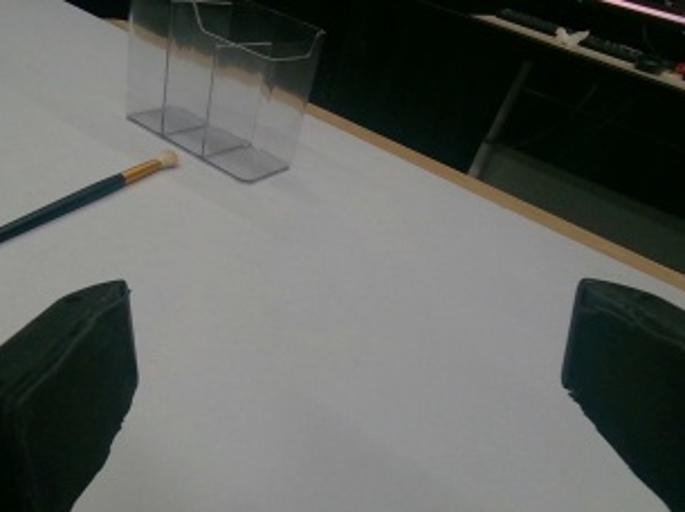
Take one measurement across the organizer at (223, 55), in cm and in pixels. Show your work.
Physical size ≈ 13.3 cm
Edge pixels: (128, 62), (305, 105)
Size in the image = sqrt((305 - 128)^2 + (105 - 62)^2) = 182 px
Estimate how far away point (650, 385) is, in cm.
7.3
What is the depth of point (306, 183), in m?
0.37
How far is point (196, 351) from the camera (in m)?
0.21
